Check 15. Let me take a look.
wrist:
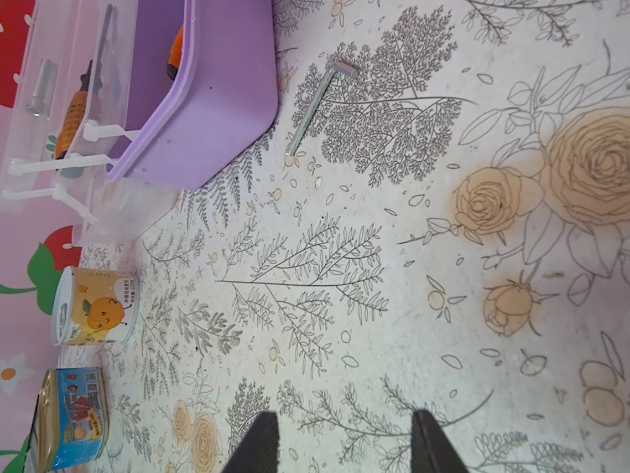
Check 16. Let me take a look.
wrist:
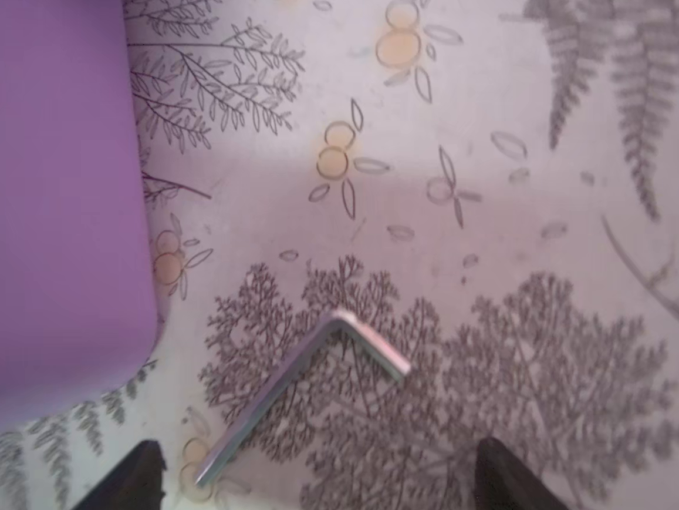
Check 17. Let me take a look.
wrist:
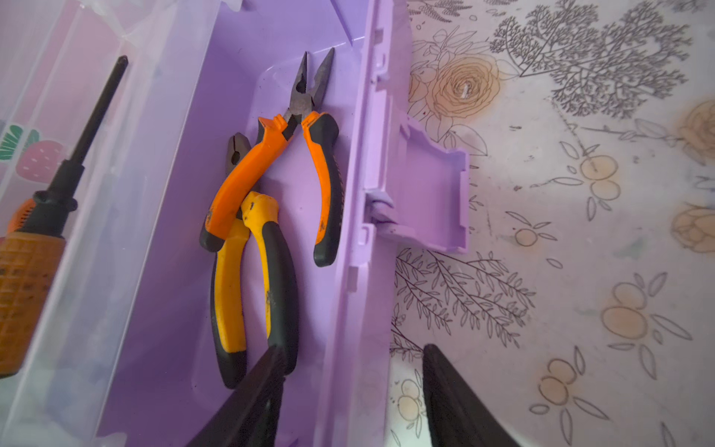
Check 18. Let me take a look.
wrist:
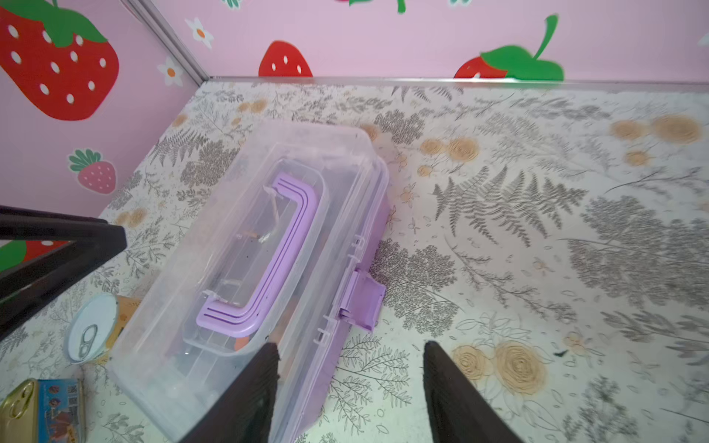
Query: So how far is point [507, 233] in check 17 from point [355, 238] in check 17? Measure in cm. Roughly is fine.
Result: Approximately 8 centimetres.
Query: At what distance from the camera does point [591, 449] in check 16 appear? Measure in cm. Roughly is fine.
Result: Approximately 10 centimetres.
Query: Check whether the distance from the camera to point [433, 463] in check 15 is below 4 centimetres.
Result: No.
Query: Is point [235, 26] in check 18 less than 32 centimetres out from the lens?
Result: No.
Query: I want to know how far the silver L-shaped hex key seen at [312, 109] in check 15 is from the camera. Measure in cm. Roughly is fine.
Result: Approximately 24 centimetres.
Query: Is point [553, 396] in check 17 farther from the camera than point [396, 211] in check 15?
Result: No.
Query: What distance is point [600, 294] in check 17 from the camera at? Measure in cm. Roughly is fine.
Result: Approximately 10 centimetres.
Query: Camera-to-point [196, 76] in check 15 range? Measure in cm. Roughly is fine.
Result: Approximately 23 centimetres.
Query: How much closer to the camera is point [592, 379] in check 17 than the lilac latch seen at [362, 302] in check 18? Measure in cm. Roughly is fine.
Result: 15 centimetres.
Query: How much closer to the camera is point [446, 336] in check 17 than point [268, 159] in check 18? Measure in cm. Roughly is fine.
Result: 12 centimetres.
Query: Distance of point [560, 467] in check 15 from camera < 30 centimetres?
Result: Yes.
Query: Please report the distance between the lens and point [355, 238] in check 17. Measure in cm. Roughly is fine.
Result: Approximately 8 centimetres.
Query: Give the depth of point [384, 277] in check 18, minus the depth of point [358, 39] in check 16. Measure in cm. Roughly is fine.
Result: 17 centimetres.
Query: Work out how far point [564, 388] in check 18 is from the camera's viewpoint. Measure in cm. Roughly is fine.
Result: Approximately 21 centimetres.
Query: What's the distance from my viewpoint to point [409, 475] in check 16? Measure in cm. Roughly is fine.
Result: Approximately 11 centimetres.
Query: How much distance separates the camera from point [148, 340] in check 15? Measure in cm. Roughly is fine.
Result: Approximately 39 centimetres.
